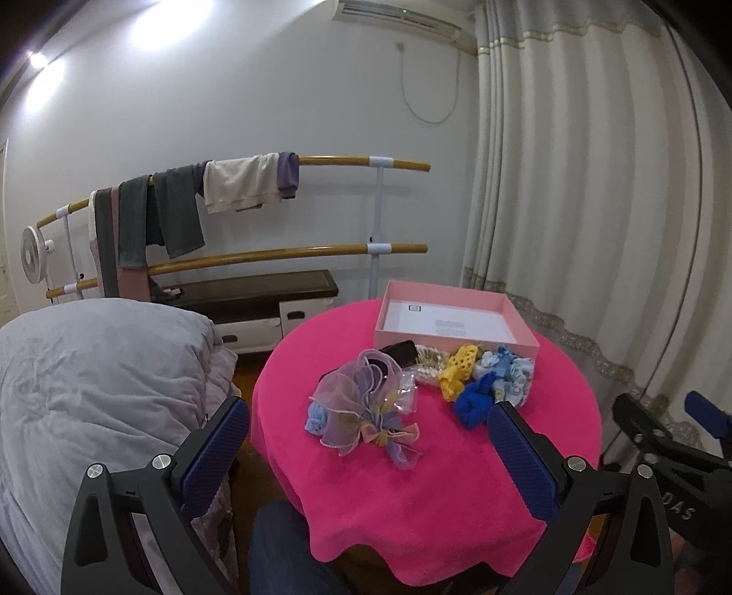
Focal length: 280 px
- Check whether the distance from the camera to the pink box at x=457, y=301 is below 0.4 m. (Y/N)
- N
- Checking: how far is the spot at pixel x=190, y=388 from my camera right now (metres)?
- 0.426 m.
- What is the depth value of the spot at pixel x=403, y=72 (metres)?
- I'd say 1.173 m.
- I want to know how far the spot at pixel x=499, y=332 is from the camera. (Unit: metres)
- 0.534 m or so.
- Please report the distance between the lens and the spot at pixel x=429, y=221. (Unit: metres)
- Looks like 1.709 m.
